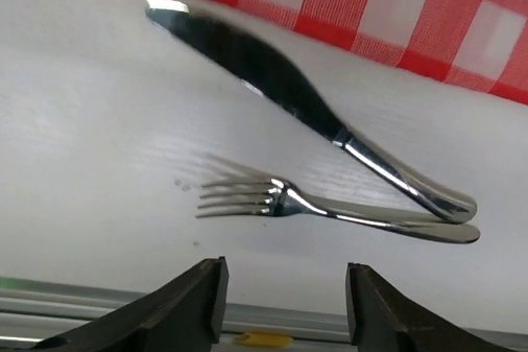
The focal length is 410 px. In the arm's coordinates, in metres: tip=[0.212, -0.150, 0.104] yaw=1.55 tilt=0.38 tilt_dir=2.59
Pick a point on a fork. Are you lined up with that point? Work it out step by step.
Fork: pixel (264, 196)
Going straight down, the gripper lands at: (256, 164)
Error right in the picture ≈ 0.003 m
Error up in the picture ≈ -0.021 m
Picture right, in the arm's axes = (cos(yaw), sin(yaw)) = (cos(1.55), sin(1.55)) = (0.021, 1.000)
Picture up, in the arm's axes = (-sin(yaw), cos(yaw)) = (-1.000, 0.021)
Move = error right * picture right + error up * picture up = 0.003 * (0.021, 1.000) + (-0.021) * (-1.000, 0.021) = (0.021, 0.003) m
Target = tip + move = (0.212, -0.150) + (0.021, 0.003) = (0.233, -0.147) m
Distance to move = sqrt(0.021^2 + 0.003^2) = 0.021 m
Lined up (within 0.02 m)? 0.021 >= 0.02, so no
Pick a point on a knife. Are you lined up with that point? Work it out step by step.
Knife: pixel (264, 69)
Going straight down, the gripper lands at: (256, 164)
Error right in the picture ≈ 0.007 m
Error up in the picture ≈ 0.051 m
Picture right, in the arm's axes = (cos(yaw), sin(yaw)) = (cos(1.55), sin(1.55)) = (0.021, 1.000)
Picture up, in the arm's axes = (-sin(yaw), cos(yaw)) = (-1.000, 0.021)
Move = error right * picture right + error up * picture up = 0.007 * (0.021, 1.000) + 0.051 * (-1.000, 0.021) = (-0.051, 0.008) m
Target = tip + move = (0.212, -0.150) + (-0.051, 0.008) = (0.161, -0.142) m
Distance to move = sqrt((-0.051)^2 + 0.008^2) = 0.052 m
Lined up (within 0.02 m)? 0.052 >= 0.02, so no
